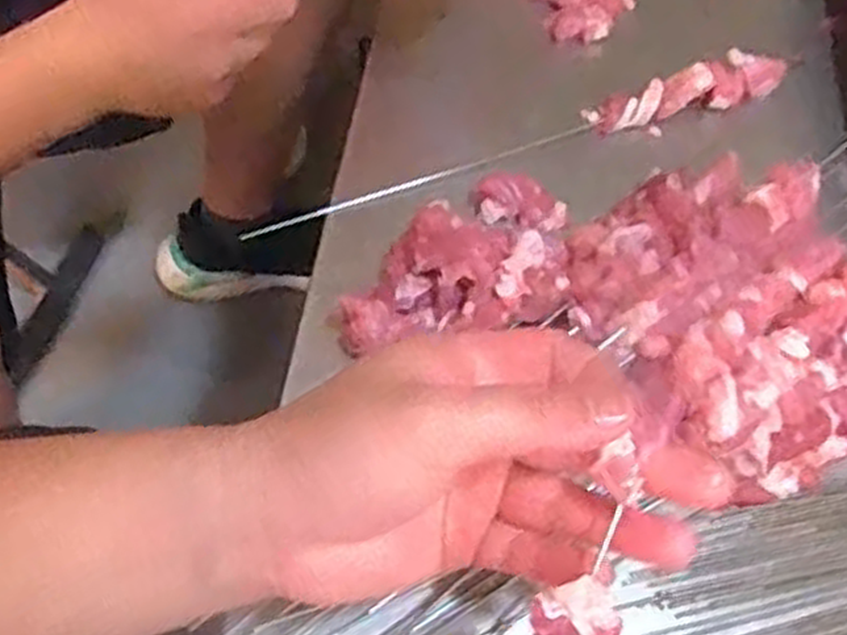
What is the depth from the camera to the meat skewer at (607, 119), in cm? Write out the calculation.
Opposite edges: (246, 239), (787, 60)
True span parallel to the image plane ≈ 29.8 cm
Span in pixels = sqrt((787 - 246)^2 + (239 - 60)^2) = 570 px
Focal length ≈ 910 px
Distance = focal length * true span / span in pixels = 910 * 29.8 / 570 = 47.6 cm
